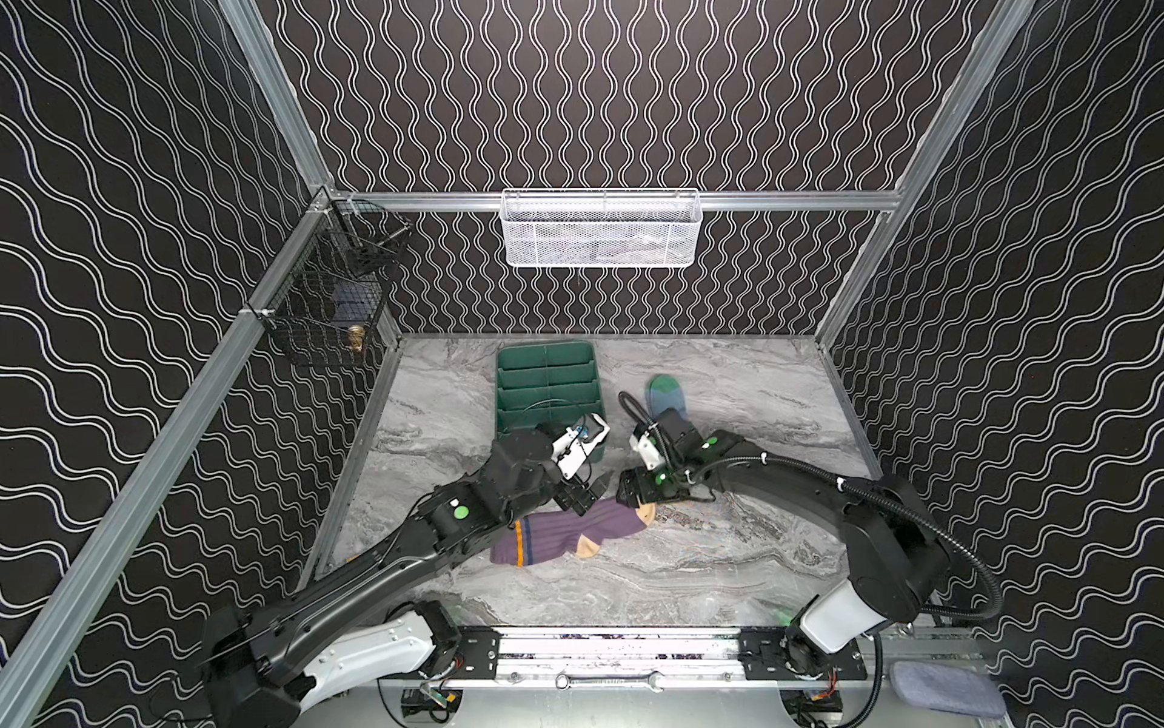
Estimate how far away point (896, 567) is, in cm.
44.8
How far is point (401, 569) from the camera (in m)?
0.466
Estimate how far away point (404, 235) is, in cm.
93.0
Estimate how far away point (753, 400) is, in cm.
110.1
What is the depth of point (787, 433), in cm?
103.4
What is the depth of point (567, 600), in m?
0.821
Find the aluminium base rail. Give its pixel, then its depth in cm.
(542, 659), 77.0 cm
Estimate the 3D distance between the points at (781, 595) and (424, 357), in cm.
97.1
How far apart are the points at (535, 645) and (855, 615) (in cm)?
50.1
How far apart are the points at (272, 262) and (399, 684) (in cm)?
74.4
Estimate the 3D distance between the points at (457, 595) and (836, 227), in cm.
110.2
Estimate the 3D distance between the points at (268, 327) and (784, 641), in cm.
99.2
